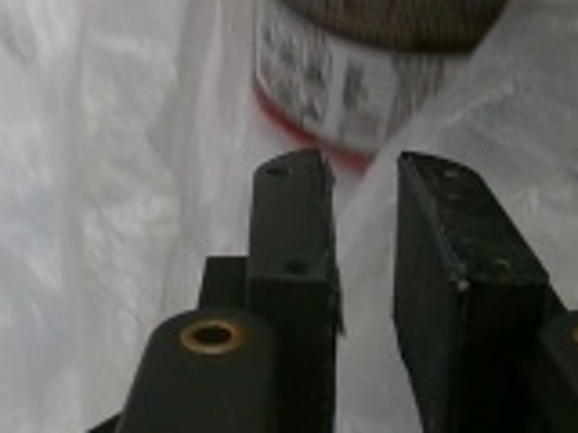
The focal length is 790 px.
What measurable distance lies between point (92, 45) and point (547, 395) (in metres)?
0.148

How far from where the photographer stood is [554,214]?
141mm

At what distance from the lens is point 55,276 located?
0.150 metres

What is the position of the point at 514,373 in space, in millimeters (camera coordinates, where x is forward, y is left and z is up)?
(78, -22, -16)

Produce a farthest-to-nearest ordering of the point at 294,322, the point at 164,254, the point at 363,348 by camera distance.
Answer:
1. the point at 164,254
2. the point at 363,348
3. the point at 294,322

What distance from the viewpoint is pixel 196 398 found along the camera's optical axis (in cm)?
6.4

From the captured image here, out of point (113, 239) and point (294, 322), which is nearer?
point (294, 322)

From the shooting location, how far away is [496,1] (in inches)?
5.45

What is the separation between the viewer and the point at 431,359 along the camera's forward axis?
0.277 ft

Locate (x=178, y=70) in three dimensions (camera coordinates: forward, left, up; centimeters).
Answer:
(18.3, 2.6, 3.4)

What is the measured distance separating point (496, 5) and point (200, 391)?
0.330ft

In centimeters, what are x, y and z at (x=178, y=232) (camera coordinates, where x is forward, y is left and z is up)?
(15.7, 2.2, -0.3)

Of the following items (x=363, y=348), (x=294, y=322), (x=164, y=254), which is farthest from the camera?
(x=164, y=254)

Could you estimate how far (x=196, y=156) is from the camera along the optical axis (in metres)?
0.169

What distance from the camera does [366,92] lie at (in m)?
0.147

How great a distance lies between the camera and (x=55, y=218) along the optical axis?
158mm

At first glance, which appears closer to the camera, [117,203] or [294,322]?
[294,322]

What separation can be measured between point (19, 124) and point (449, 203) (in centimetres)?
11.4

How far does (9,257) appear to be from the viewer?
152 mm

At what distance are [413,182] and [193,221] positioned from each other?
7.1cm

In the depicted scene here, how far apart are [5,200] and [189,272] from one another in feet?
0.138
